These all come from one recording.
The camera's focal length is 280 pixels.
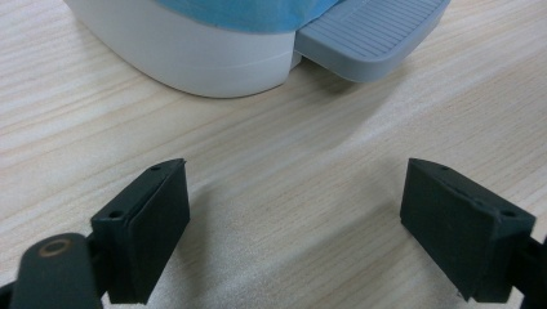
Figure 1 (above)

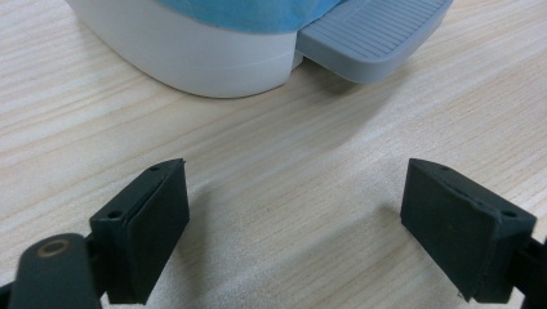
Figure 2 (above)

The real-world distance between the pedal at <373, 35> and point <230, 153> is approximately 7.6 centimeters.
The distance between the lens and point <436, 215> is 7.5 centimeters.
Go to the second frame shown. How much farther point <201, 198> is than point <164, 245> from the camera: 3.5 centimeters.
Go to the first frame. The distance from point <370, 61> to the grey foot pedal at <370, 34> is 1.6 centimeters.
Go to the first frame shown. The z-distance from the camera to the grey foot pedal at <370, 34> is 11.2 centimeters.
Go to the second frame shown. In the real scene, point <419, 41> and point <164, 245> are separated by 12.2 centimeters, point to point.
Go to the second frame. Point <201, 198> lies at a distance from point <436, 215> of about 8.0 centimeters.
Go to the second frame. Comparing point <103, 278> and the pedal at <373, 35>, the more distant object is the pedal at <373, 35>.
